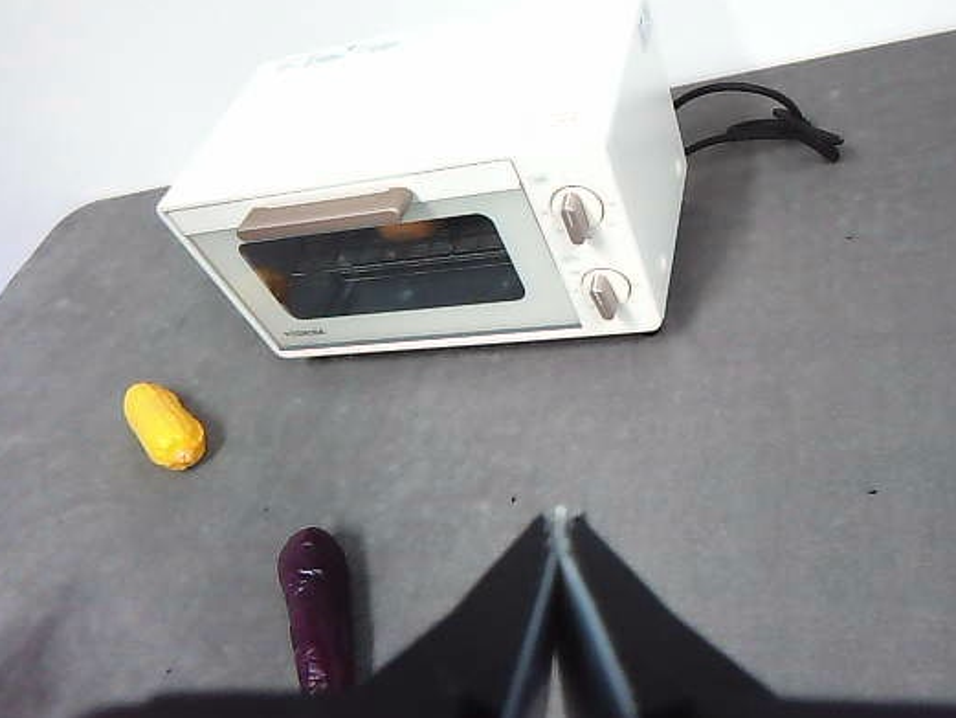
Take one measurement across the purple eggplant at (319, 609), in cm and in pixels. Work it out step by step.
Real span ~ 4.0 cm
Edge pixels: (288, 615), (350, 605)
Span in the image = sqrt((350 - 288)**2 + (615 - 605)**2) = 63 px
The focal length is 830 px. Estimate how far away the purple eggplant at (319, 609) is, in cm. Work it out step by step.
Depth = focal length * real span / span in the image = 830 * 4.0 / 63 = 52.7 cm
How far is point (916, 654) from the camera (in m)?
0.46
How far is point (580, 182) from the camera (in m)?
0.54
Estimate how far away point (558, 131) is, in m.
0.53
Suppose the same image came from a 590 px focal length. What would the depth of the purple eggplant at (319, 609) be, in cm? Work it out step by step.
Depth = focal length * real span / span in the image = 590 * 4.0 / 63 = 37.5 cm
